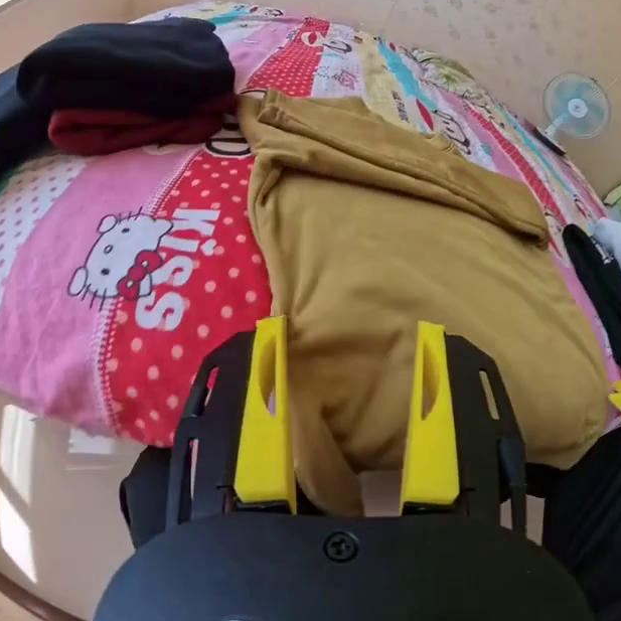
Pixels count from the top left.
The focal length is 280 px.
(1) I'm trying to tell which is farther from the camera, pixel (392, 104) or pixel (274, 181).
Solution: Pixel (392, 104).
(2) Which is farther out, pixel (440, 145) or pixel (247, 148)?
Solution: Pixel (440, 145).
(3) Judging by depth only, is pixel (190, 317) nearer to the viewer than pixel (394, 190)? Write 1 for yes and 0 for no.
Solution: 1
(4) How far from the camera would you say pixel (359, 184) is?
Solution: 0.322 m.
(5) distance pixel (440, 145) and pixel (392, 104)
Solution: 0.189 m.
